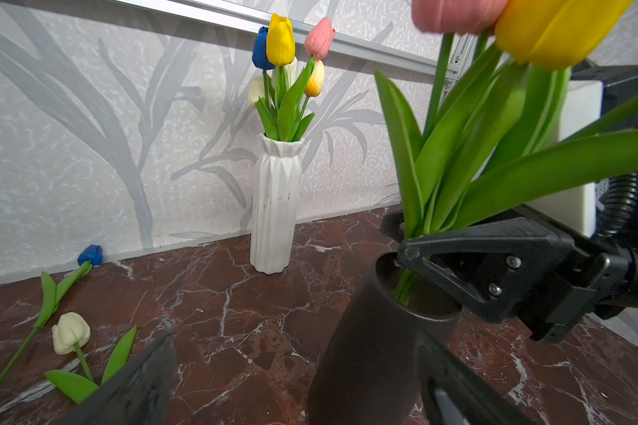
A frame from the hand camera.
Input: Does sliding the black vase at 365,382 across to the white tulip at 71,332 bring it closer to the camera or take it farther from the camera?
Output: Farther.
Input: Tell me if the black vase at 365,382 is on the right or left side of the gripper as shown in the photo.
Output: Right.
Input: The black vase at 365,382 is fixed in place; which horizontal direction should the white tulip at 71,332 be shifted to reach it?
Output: Right.
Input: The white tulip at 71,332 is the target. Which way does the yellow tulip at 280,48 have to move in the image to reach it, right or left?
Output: Left.
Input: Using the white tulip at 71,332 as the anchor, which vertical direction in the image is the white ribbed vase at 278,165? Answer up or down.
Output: Up.
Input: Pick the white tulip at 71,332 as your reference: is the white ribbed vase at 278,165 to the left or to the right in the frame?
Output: Right.
